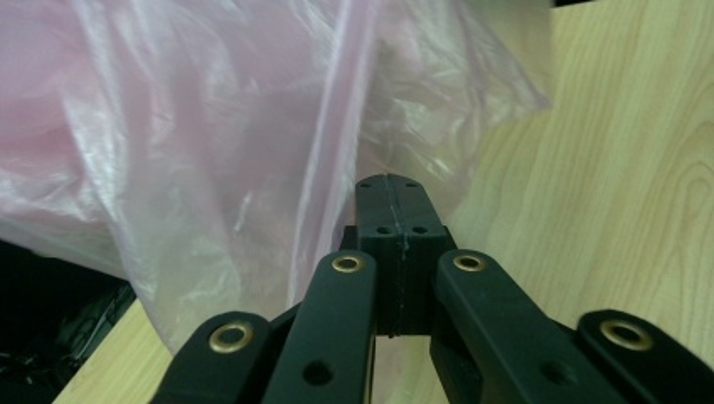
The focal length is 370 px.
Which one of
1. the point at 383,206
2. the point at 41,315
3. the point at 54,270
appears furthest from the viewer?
the point at 41,315

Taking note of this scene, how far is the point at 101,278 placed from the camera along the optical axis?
1490 mm

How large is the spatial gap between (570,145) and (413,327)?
277mm

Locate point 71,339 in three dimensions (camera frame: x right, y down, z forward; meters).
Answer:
(-1.295, 0.623, 1.643)

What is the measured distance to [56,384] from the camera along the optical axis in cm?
131.9

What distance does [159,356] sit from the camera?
364 millimetres

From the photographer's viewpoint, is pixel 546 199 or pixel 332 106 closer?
pixel 332 106

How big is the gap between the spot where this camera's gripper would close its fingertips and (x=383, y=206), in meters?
0.031

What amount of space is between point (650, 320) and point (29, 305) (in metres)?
2.014

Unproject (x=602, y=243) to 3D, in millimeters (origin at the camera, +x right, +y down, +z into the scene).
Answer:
(158, 27, 233)

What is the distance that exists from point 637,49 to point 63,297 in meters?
1.957

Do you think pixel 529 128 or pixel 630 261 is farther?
pixel 529 128

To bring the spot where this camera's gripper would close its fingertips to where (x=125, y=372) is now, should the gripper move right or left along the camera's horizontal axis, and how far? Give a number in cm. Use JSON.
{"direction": "left", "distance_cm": 24.8}

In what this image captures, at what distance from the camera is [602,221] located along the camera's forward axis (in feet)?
0.793

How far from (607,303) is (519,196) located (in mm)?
98

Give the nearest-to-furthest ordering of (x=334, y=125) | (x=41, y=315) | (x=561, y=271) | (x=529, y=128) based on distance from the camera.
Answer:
(x=334, y=125) < (x=561, y=271) < (x=529, y=128) < (x=41, y=315)

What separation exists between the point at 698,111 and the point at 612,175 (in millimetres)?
74

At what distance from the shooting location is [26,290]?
142.9cm

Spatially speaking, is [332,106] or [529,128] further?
[529,128]

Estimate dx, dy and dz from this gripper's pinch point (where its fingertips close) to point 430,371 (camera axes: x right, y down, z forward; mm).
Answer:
(38, 102, 122)

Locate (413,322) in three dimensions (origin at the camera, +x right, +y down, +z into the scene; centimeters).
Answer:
(1.1, 2.4, 7.2)

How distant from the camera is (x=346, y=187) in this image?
0.340 ft

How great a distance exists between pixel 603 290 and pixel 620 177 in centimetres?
8.7

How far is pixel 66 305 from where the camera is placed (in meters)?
1.543

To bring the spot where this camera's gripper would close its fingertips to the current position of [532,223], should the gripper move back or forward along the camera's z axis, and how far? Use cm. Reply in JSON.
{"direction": "forward", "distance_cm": 15.1}

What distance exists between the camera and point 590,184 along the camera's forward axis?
261mm

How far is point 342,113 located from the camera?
0.104m
